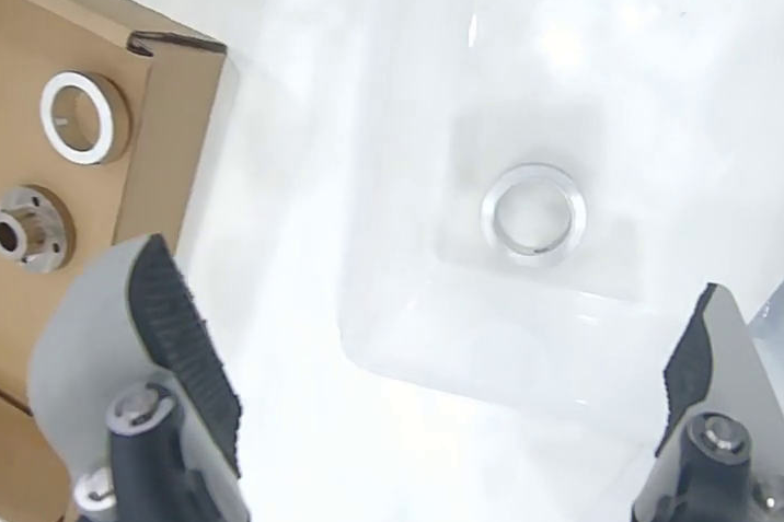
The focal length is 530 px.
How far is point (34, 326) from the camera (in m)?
0.351
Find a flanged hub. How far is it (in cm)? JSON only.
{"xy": [32, 229], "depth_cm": 30.6}
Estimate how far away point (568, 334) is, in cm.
26.9
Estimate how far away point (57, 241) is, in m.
0.315
